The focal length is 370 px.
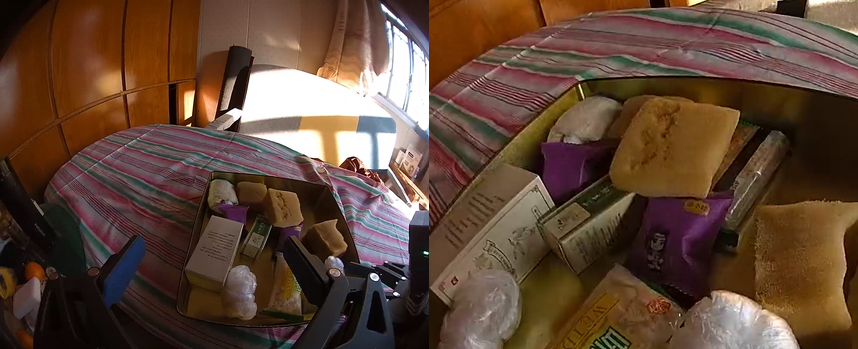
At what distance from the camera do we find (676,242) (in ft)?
0.625

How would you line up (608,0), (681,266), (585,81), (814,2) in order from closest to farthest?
1. (681,266)
2. (585,81)
3. (814,2)
4. (608,0)

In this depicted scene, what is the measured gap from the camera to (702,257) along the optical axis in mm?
197

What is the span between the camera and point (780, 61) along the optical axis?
0.395m

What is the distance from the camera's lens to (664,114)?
9.05 inches

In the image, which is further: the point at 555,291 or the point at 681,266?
the point at 555,291

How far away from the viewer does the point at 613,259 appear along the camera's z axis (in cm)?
23.1

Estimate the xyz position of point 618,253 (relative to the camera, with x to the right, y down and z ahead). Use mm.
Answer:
(-17, 50, 234)

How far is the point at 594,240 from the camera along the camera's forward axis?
0.224 m

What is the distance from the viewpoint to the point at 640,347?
0.504 feet

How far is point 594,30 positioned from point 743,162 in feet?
1.609

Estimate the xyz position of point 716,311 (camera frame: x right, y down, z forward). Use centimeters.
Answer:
(2.3, 4.3, 11.1)

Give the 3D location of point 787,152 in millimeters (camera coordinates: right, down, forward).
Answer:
(106, -20, 266)

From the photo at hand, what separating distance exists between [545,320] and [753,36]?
0.414 m

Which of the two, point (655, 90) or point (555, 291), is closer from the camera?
point (555, 291)

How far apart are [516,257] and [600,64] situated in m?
0.329

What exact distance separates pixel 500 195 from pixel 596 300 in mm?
100

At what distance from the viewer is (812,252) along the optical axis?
0.474 ft

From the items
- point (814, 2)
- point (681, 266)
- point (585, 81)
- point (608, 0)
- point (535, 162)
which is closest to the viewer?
point (681, 266)

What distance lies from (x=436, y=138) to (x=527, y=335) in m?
0.400

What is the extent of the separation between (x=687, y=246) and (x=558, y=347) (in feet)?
0.273

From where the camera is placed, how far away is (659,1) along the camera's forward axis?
114.8cm

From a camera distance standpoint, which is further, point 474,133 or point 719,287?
point 474,133
